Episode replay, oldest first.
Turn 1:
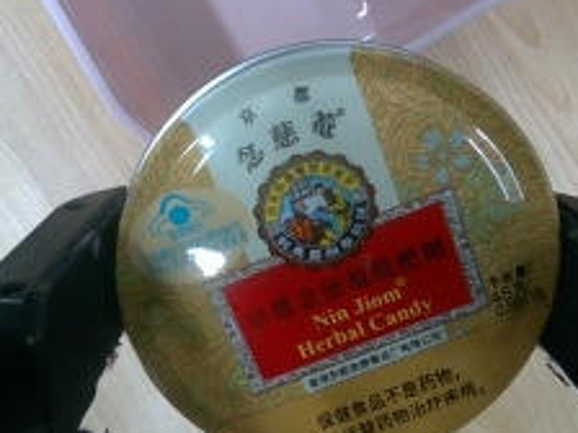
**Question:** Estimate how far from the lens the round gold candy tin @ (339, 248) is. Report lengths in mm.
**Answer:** approximately 80 mm

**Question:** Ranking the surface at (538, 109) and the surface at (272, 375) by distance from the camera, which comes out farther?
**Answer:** the surface at (538, 109)

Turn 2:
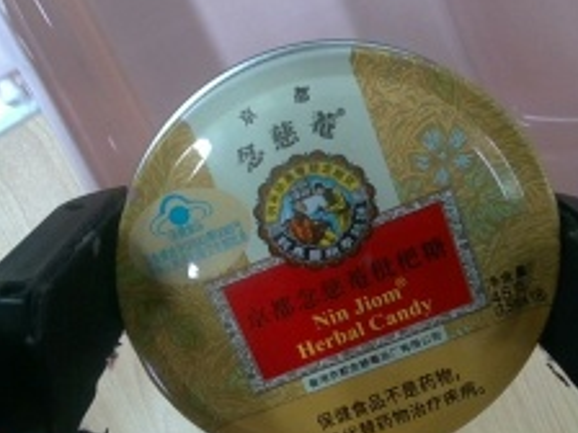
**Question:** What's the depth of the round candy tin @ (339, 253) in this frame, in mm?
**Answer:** approximately 81 mm

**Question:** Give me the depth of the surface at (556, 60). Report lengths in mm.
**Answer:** approximately 194 mm

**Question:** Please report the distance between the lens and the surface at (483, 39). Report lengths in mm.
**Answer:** approximately 237 mm

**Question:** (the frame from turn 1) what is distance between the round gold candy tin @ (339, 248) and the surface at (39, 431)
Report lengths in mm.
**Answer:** approximately 45 mm

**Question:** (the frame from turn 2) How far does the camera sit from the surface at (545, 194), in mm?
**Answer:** approximately 83 mm

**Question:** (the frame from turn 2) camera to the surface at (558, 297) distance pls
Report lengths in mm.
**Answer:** approximately 89 mm

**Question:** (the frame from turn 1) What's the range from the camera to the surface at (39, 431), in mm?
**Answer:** approximately 69 mm

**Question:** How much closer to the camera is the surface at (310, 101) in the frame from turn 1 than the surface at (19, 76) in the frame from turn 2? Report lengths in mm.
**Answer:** 37 mm

